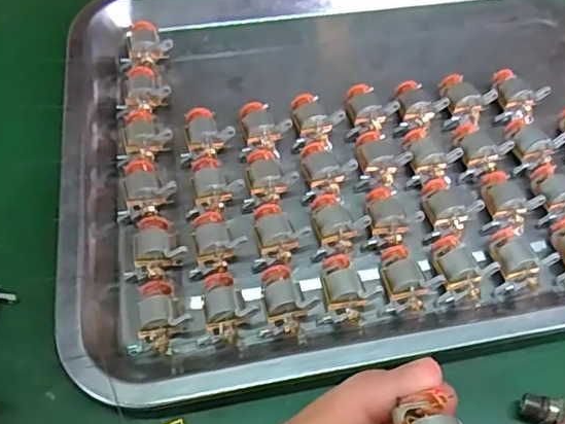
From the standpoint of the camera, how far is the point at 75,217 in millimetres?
308

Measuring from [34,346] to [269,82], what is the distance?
19.2cm

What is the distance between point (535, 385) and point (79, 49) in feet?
0.998

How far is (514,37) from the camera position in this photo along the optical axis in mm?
382

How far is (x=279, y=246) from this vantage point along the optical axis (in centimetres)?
29.5

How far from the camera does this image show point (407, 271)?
282 millimetres

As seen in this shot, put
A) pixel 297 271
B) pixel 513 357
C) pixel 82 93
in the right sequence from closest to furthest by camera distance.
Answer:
pixel 513 357, pixel 297 271, pixel 82 93

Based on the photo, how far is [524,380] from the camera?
263 millimetres

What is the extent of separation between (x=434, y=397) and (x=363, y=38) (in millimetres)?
279

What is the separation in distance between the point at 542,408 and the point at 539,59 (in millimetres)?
228

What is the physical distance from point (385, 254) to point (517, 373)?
0.269 ft

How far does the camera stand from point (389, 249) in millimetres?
291

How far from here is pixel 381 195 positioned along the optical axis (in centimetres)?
31.0

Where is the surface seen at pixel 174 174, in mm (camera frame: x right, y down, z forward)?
(-57, -20, 341)

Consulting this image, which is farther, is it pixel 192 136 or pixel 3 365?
pixel 192 136

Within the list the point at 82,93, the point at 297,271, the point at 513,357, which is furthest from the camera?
the point at 82,93

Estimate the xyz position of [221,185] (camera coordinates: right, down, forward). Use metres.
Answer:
(-0.029, -0.013, 0.315)

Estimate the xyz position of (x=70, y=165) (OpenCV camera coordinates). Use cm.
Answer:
(-10.4, -2.3, 32.3)

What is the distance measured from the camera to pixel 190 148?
0.332m

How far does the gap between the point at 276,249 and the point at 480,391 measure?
116 mm

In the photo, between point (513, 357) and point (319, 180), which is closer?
point (513, 357)

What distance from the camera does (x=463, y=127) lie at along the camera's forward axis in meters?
0.334
